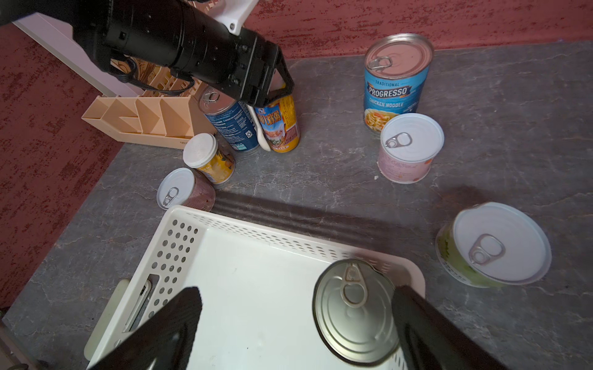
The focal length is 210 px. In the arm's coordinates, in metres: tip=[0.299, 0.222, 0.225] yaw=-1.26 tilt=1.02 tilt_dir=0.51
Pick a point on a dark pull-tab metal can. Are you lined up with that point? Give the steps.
Dark pull-tab metal can: at (356, 310)
Where the gripper would land if lowered straight down: (329, 305)
Gap right in the image ≈ 0.022 m
Gap up in the image ≈ -0.003 m
Image right, in the arm's axes = (cos(yaw), sin(yaw)) = (cos(-1.26), sin(-1.26)) = (0.306, -0.952)
Image up, in the arm's axes = (-sin(yaw), cos(yaw)) = (0.952, 0.306)
Move = gap right * image right + gap up * image up = 0.022 * (0.306, -0.952) + (-0.003) * (0.952, 0.306) = (0.004, -0.022) m
Target = tip + move = (0.299, 0.222) + (0.004, -0.022) = (0.303, 0.200) m
Length of the move = sqrt(0.004^2 + (-0.022)^2) = 0.022 m
Lined up (within 0.02 m)? 0.022 >= 0.02, so no
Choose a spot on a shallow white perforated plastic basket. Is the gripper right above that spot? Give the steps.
Shallow white perforated plastic basket: at (175, 249)
Where the gripper would land if lowered straight down: (329, 305)
Gap right in the image ≈ -0.241 m
Gap up in the image ≈ 0.069 m
Image right, in the arm's axes = (cos(yaw), sin(yaw)) = (cos(-1.26), sin(-1.26)) = (0.306, -0.952)
Image up, in the arm's axes = (-sin(yaw), cos(yaw)) = (0.952, 0.306)
Move = gap right * image right + gap up * image up = -0.241 * (0.306, -0.952) + 0.069 * (0.952, 0.306) = (-0.008, 0.251) m
Target = tip + move = (0.299, 0.222) + (-0.008, 0.251) = (0.291, 0.473) m
Length of the move = sqrt((-0.008)^2 + 0.251^2) = 0.251 m
Lined up (within 0.02 m)? 0.251 >= 0.02, so no
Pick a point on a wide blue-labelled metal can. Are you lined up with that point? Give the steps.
Wide blue-labelled metal can: at (231, 124)
Where the gripper would land if lowered straight down: (329, 305)
Gap right in the image ≈ -0.156 m
Gap up in the image ≈ 0.259 m
Image right, in the arm's axes = (cos(yaw), sin(yaw)) = (cos(-1.26), sin(-1.26)) = (0.306, -0.952)
Image up, in the arm's axes = (-sin(yaw), cos(yaw)) = (0.952, 0.306)
Move = gap right * image right + gap up * image up = -0.156 * (0.306, -0.952) + 0.259 * (0.952, 0.306) = (0.199, 0.228) m
Target = tip + move = (0.299, 0.222) + (0.199, 0.228) = (0.498, 0.450) m
Length of the move = sqrt(0.199^2 + 0.228^2) = 0.303 m
Lined up (within 0.02 m)? 0.303 >= 0.02, so no
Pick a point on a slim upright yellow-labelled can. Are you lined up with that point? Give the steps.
Slim upright yellow-labelled can: at (280, 128)
Where the gripper would land if lowered straight down: (329, 305)
Gap right in the image ≈ -0.069 m
Gap up in the image ≈ 0.241 m
Image right, in the arm's axes = (cos(yaw), sin(yaw)) = (cos(-1.26), sin(-1.26)) = (0.306, -0.952)
Image up, in the arm's axes = (-sin(yaw), cos(yaw)) = (0.952, 0.306)
Move = gap right * image right + gap up * image up = -0.069 * (0.306, -0.952) + 0.241 * (0.952, 0.306) = (0.208, 0.139) m
Target = tip + move = (0.299, 0.222) + (0.208, 0.139) = (0.507, 0.361) m
Length of the move = sqrt(0.208^2 + 0.139^2) = 0.250 m
Lined up (within 0.02 m)? 0.250 >= 0.02, so no
